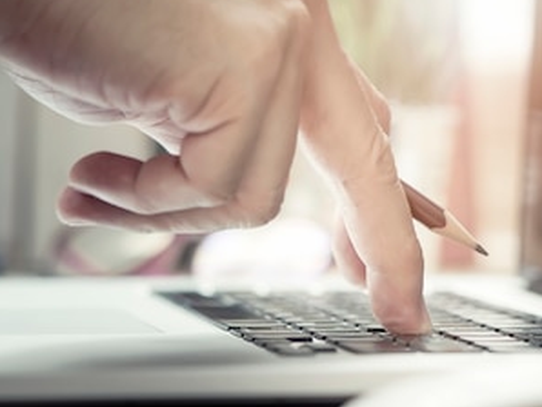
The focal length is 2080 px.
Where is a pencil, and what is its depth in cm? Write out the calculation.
Position in the image: (439, 220)
Edge pixels: (402, 186), (486, 255)
Span in pixels = √((486 - 402)² + (255 - 186)²) = 109 px
Physical span ≈ 3.2 cm
Distance from the camera = focal length · physical span / span in pixels = 2080 · 3.2 / 109 = 61.1 cm
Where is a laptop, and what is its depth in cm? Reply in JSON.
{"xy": [230, 340], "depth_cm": 54.1}
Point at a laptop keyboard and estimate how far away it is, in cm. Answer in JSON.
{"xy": [371, 338], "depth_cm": 54.7}
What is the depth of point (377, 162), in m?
0.559
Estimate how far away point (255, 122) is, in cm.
52.6
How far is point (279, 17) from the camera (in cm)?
53.3
